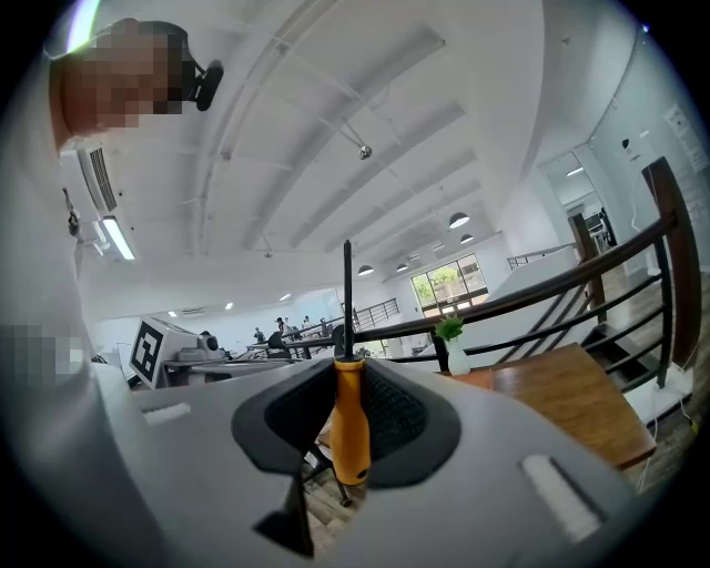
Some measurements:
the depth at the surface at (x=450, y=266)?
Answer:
249.1 inches
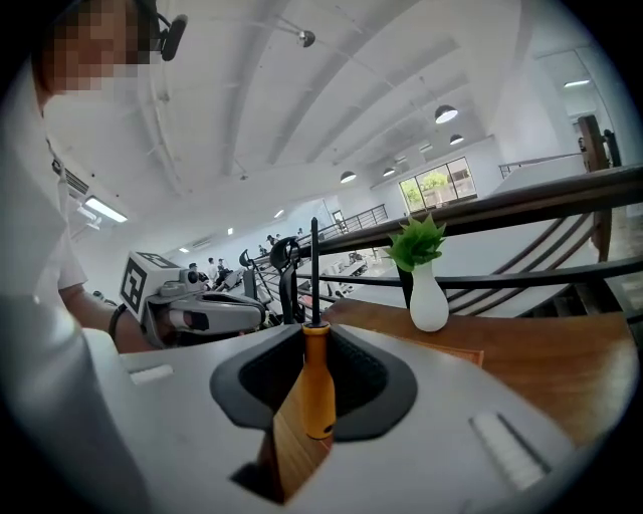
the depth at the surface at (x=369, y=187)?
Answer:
243.4 inches
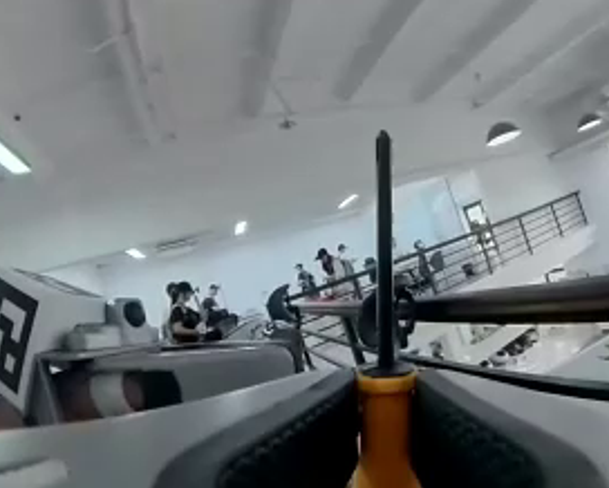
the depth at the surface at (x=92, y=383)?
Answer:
6.7 inches
